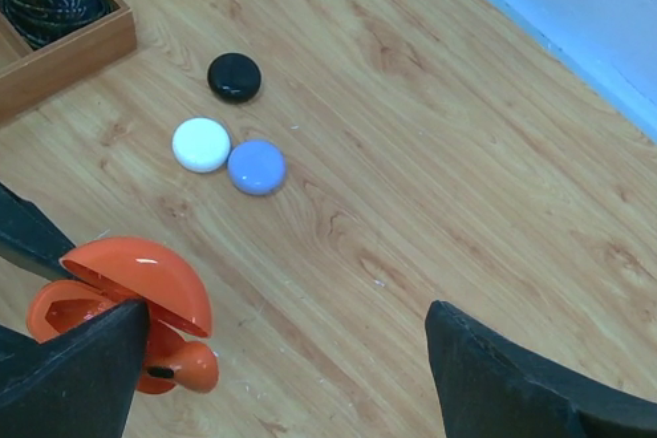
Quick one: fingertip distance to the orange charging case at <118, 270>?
I estimate 0.048 metres.
